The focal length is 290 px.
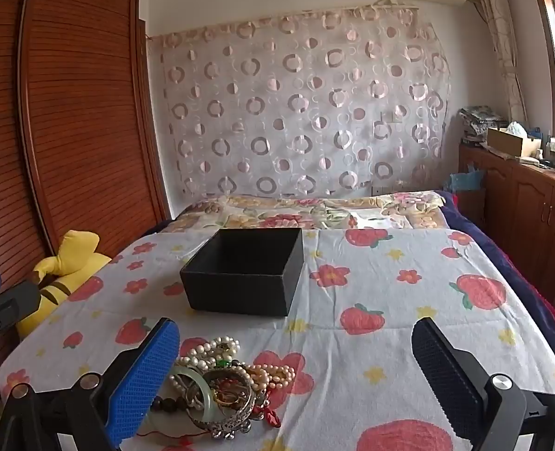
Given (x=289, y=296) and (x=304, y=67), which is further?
(x=304, y=67)

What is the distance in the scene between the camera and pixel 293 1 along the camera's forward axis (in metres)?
1.704

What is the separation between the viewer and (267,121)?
210.2 centimetres

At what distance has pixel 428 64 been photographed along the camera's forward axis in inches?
67.28

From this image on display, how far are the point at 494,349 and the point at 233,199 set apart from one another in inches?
57.94

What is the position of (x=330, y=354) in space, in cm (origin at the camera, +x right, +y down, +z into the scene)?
(5.0, 12.5, 25.4)

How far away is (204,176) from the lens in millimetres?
2344

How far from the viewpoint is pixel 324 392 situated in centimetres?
21.3

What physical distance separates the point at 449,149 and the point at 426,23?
1053mm

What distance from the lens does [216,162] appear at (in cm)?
228.6

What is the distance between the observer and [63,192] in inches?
32.17

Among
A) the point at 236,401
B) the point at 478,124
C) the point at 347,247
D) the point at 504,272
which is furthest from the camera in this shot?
the point at 478,124

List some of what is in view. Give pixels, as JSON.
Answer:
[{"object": "silver metal bracelet", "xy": [224, 425]}]

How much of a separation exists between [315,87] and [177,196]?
146.9 cm

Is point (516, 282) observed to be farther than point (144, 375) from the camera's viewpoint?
Yes

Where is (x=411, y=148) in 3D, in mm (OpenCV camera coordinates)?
(1015, -604, 1982)

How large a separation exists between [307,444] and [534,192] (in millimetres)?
1623

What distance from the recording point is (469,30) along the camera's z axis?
4.937ft
